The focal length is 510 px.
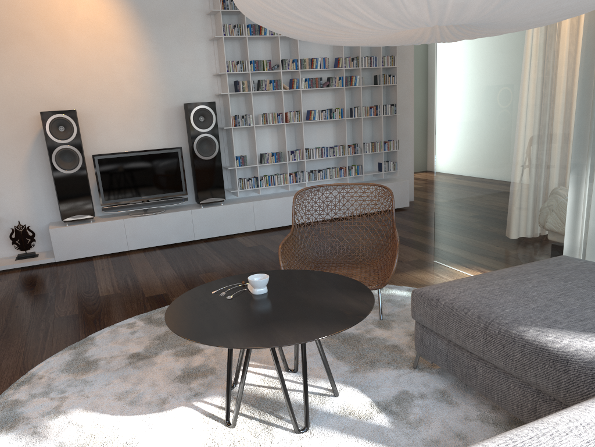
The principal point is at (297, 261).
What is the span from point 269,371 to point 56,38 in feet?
12.6

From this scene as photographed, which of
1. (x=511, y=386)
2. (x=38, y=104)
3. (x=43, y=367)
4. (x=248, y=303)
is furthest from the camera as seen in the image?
(x=38, y=104)

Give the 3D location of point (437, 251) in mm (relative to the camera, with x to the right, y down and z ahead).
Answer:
(1084, -81, 3971)

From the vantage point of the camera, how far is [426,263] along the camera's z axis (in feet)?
13.1

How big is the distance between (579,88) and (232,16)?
11.7 feet

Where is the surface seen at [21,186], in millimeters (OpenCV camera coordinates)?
(-2545, -696, 4732)

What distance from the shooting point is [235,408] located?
204cm

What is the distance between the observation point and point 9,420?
7.30ft

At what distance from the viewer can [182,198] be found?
5154mm

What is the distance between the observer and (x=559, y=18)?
69.8 inches

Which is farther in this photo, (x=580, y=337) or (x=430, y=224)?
(x=430, y=224)

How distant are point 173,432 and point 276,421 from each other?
1.36ft

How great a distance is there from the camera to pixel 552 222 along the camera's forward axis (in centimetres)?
295

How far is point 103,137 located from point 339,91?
2.52m

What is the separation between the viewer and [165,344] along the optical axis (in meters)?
2.87

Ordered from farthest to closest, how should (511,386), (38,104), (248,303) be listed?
(38,104), (248,303), (511,386)

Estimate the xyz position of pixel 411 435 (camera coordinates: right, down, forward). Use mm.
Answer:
(432, 654, 1946)

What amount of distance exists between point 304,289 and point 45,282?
2.85m

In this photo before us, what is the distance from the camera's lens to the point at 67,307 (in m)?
3.57

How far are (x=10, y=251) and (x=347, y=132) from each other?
372cm

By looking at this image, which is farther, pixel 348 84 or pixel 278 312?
pixel 348 84

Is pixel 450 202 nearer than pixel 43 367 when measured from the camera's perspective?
No

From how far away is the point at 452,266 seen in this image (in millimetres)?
3841
